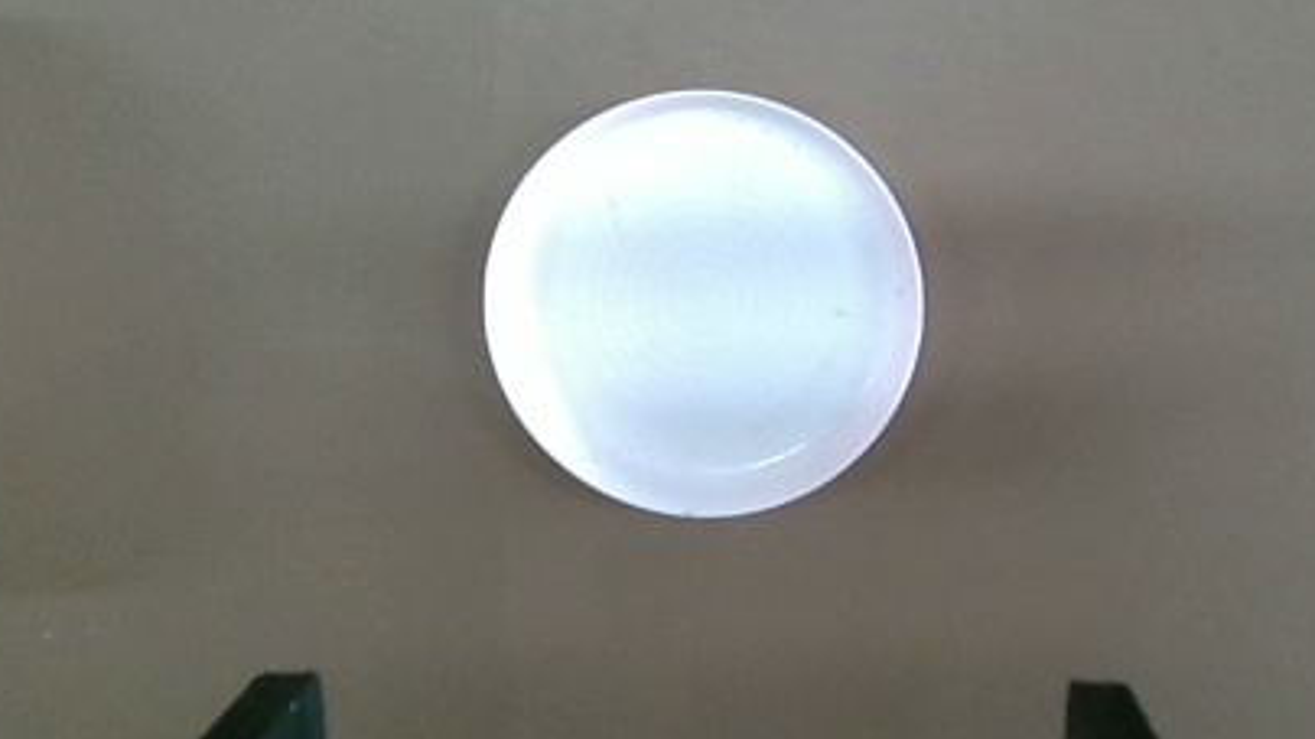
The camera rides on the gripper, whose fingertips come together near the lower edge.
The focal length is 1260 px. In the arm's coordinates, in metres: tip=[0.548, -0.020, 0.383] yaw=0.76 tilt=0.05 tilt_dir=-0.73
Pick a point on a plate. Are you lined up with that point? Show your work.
Plate: at (701, 304)
Where the gripper would land: (754, 248)
Offset right in the image ≈ -0.023 m
Offset up in the image ≈ -0.023 m
Image right, in the arm's axes = (cos(yaw), sin(yaw)) = (cos(0.76), sin(0.76)) = (0.725, 0.689)
Image up, in the arm's axes = (-sin(yaw), cos(yaw)) = (-0.689, 0.725)
Move = offset right × image right + offset up × image up = -0.023 × (0.725, 0.689) + (-0.023) × (-0.689, 0.725) = (-0.001, -0.033) m
Target = tip + move = (0.548, -0.020) + (-0.001, -0.033) = (0.547, -0.053) m
Length of the move = √((-0.001)² + (-0.033)²) = 0.033 m
Lined up (within 0.02 m)? 0.033 ≥ 0.02, so no
